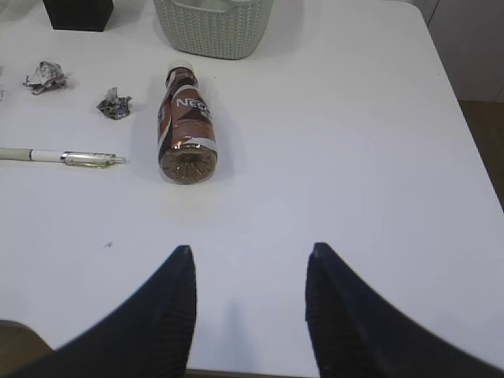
How wide does the coffee near 185,126 measure? -> 2.1 inches
how far away is the coffee near 185,126 from the camera in this shot -> 14.7 inches
